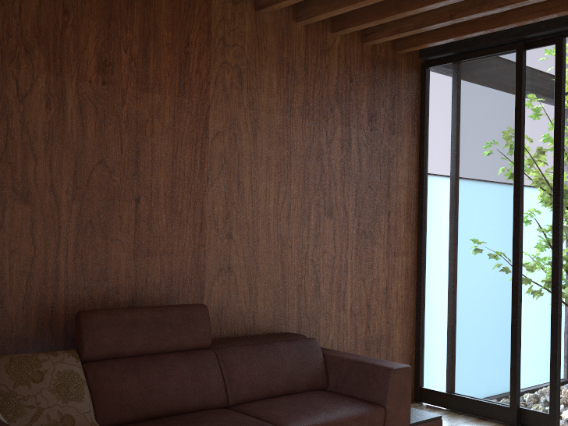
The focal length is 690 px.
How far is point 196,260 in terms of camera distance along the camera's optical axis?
3.49 metres

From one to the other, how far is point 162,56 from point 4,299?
134cm

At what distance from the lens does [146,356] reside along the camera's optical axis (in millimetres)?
3020

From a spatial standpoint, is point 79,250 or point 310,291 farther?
point 310,291

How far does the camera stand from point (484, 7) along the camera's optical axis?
3616 mm

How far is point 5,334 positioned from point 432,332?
8.72ft

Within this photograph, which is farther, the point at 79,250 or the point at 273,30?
the point at 273,30

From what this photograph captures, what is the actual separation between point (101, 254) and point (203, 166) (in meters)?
0.69

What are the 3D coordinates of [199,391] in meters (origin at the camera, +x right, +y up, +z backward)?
(-0.37, -0.79, -3.06)

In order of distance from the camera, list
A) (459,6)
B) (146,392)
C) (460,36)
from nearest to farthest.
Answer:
(146,392) → (459,6) → (460,36)

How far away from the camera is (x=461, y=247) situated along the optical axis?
4.34 m

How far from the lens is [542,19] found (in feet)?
12.1

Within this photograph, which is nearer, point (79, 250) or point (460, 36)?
point (79, 250)

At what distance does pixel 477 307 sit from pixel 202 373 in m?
1.92

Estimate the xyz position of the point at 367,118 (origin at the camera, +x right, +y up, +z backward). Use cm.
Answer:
(52, 59, -430)

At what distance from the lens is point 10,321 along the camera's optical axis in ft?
9.57

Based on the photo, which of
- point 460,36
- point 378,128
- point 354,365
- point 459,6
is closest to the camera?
point 354,365

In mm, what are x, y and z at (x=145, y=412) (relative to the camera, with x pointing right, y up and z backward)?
(-570, -823, -2876)

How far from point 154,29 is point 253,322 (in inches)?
62.2

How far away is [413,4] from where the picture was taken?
143 inches

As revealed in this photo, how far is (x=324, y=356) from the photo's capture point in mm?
3624

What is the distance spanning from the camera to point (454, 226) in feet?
14.4

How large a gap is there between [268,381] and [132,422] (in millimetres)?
715
